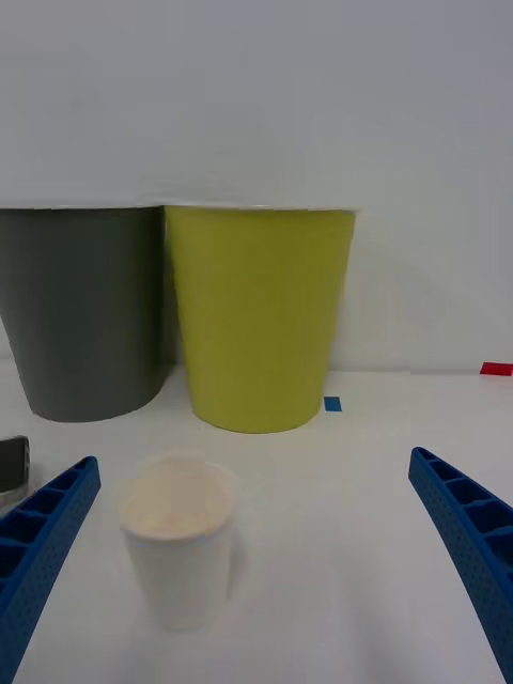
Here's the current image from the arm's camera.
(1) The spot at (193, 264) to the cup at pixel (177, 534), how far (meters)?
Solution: 0.249
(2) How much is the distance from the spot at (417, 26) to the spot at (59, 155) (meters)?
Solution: 0.439
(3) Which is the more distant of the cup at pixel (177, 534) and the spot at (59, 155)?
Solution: spot at (59, 155)
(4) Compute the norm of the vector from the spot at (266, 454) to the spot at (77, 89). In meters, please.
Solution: 0.476
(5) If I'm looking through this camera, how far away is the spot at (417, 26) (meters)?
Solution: 0.445
